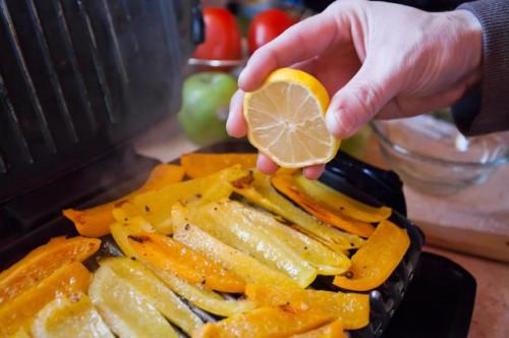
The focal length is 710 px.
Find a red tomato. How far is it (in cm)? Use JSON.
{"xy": [220, 36], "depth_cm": 81.3}
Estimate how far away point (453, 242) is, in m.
0.543
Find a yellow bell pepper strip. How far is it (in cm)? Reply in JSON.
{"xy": [173, 280], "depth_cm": 44.1}
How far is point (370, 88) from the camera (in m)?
0.426
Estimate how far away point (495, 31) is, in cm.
48.4
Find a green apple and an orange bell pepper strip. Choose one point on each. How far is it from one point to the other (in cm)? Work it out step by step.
Green apple: pixel (206, 106), depth ≈ 66.4 cm
Orange bell pepper strip: pixel (316, 301), depth ≈ 42.7 cm
Difference in the image plane ≈ 16.0 cm
Depth difference = 66.4 − 42.7 = 23.7 cm
Straight-line distance = √(difference in the image plane² + depth difference²) = √(16.0² + 23.7²) = 28.6 cm
